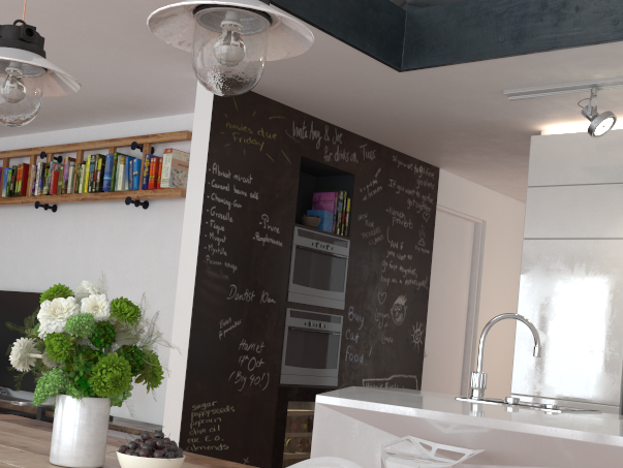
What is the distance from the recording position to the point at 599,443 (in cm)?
311

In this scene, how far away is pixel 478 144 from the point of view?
6.16 metres

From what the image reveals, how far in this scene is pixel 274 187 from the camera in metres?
5.49

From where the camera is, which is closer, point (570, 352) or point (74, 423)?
point (74, 423)

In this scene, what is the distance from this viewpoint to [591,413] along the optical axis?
386cm

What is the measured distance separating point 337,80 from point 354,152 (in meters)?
1.20

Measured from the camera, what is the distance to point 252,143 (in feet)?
17.5

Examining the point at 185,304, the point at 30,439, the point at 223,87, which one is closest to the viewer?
the point at 223,87

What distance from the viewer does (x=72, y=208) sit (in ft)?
21.7

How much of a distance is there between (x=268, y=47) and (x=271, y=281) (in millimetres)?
3356

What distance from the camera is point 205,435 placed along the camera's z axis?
501cm

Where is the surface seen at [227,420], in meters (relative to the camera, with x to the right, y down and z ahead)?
(-0.48, 1.07, 5.15)

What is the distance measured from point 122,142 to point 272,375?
1911 millimetres

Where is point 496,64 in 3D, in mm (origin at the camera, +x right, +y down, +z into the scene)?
(887, -812, 4519)

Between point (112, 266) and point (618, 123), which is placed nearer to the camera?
point (618, 123)

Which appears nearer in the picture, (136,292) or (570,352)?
(570,352)

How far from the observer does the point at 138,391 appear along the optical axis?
5.90 metres

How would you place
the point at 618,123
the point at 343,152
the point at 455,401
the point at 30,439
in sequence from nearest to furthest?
1. the point at 30,439
2. the point at 455,401
3. the point at 618,123
4. the point at 343,152

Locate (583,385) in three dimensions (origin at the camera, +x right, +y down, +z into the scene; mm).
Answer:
(1506, 845, 5123)

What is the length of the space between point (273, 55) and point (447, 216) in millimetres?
5249

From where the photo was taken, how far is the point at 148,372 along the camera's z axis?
2210mm

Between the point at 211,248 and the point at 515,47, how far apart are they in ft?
6.25

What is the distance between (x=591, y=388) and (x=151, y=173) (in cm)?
296
